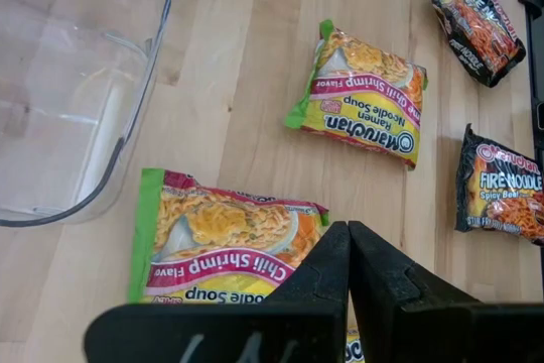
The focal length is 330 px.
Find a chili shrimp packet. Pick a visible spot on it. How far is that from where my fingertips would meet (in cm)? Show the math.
Where the fingertips would meet: at (349, 241), depth ~ 11.0 cm
Chili shrimp packet: at (358, 107), depth ~ 29.8 cm
Forward = object depth - fingertip depth = 29.8 - 11.0 = 18.8 cm
Right of the fingertips ~ 2.5 cm
Down from the fingertips ~ -9.0 cm
Distance = sqrt(forward**2 + right**2 + down**2) = sqrt(18.8**2 + 2.5**2 + (-9.0)**2) = 21.0 cm
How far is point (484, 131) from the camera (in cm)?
42.5
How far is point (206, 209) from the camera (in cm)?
23.0
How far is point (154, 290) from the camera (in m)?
0.21
